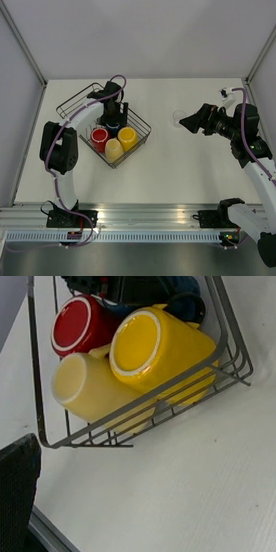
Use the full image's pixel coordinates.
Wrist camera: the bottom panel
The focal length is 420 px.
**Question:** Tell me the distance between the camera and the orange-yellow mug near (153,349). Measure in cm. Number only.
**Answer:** 40.6

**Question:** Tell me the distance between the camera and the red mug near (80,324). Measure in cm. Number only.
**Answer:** 49.4

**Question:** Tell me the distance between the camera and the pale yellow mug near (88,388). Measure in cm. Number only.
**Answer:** 43.8

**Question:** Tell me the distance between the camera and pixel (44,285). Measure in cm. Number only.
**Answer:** 79.5

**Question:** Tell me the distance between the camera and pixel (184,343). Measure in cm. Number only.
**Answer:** 41.5

